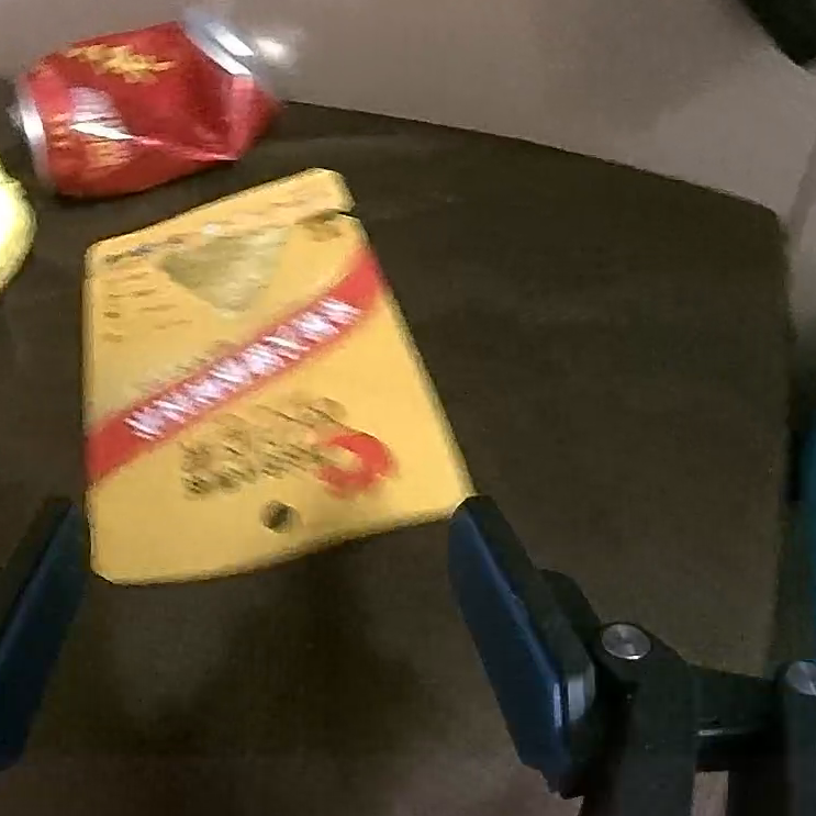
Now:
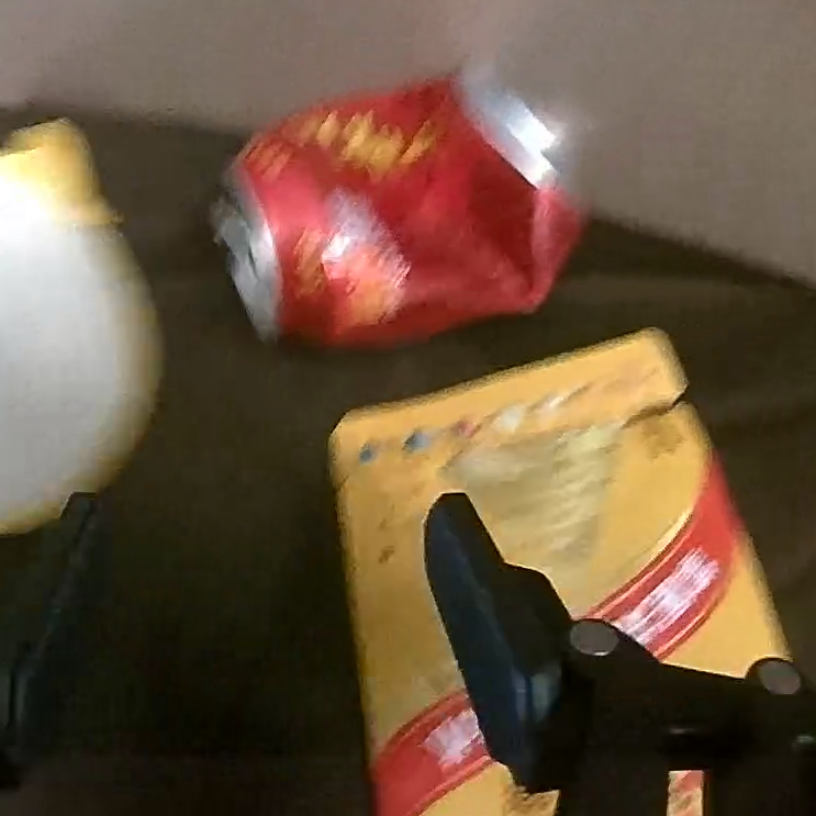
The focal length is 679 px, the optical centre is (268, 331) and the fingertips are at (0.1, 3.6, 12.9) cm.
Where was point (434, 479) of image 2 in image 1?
[151, 271]
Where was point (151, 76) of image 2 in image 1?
out of view
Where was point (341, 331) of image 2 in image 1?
[93, 186]
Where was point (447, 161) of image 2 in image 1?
[175, 68]
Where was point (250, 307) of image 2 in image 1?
[39, 180]
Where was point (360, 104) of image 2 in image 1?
[122, 39]
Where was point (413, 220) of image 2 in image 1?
[145, 107]
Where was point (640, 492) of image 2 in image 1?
[301, 266]
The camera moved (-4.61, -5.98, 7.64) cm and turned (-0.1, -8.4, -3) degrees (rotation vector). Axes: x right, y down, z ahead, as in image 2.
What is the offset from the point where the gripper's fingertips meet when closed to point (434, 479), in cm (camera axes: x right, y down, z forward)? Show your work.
Same point in image 1: (151, 271)
Lens distortion: small
Corrected for the turn = (151, 271) rotated by (0.1, 8.4, 3) degrees = (255, 267)
Disparity in y = 267 - 479 = -212 px
Pixels from centre = 267 - 331 = -64 px
Depth = (focal length · move down - pixels from centre · move ahead) / disparity = (679 · (-5.98) - (-64) · 7.64) / (-212) = (-4060.42 - (-488.96)) / (-212) = -3571.46 / (-212) = 16.8 cm
Right of the camera ≈ 4.3 cm
Down from the camera ≈ 3.8 cm
Offset = (right, down, depth) - fingertips = (4.3, 3.8, 16.8) - (0.1, 3.6, 12.9) = (4.2, 0.2, 3.9) cm
If I closed now, would that point be between the fingertips? no
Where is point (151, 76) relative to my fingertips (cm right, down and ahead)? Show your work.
Same point in image 1: out of view, so can't triangulate
Estimated depth ≈ 31.6 cm
Right of the camera ≈ -5.8 cm
Down from the camera ≈ -12.6 cm
Offset = (right, down, depth) - fingertips = (-5.8, -12.6, 31.6) - (0.1, 3.6, 12.9) = (-5.9, -16.2, 18.7) cm
If I closed now, would that point be between the fingertips? no
